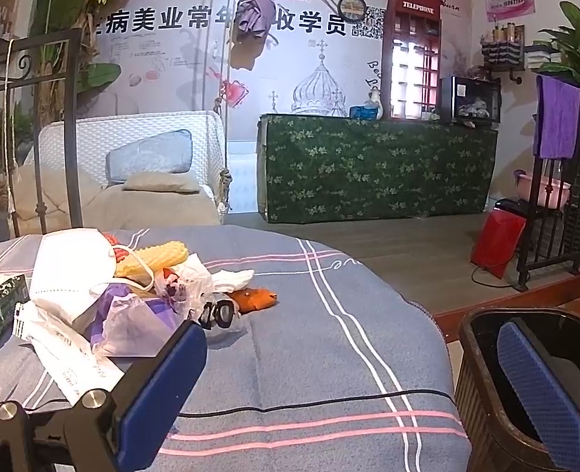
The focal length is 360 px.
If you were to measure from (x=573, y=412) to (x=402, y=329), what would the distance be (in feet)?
0.964

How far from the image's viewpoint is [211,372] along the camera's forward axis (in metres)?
0.292

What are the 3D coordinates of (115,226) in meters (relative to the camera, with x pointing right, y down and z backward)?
(-0.740, -0.035, -1.399)

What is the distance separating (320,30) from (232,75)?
76.8 cm

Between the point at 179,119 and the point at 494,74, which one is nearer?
the point at 179,119

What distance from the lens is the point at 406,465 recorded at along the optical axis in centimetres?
19.8

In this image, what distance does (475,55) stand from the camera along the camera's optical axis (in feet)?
8.737

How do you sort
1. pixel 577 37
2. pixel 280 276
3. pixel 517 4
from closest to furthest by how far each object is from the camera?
pixel 280 276 → pixel 577 37 → pixel 517 4

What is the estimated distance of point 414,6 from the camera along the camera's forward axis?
7.928 ft

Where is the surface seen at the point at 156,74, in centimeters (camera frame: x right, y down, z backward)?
(-103.2, -115.9, -236.8)

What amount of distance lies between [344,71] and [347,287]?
2.579 metres

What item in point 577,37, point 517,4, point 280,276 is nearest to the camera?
point 280,276

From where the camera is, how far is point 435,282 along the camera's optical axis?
1544mm

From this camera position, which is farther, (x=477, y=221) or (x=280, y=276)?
(x=477, y=221)

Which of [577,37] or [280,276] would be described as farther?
[577,37]

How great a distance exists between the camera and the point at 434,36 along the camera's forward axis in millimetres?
2562

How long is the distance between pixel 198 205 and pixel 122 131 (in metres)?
0.763

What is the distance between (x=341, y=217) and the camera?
8.150ft

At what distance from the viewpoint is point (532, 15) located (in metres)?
1.968

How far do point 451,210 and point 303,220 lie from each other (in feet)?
3.910

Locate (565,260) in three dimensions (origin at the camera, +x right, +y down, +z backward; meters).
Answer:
(1.410, 0.143, -1.472)

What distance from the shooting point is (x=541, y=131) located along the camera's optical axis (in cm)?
114.5

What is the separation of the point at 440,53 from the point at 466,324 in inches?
119.46
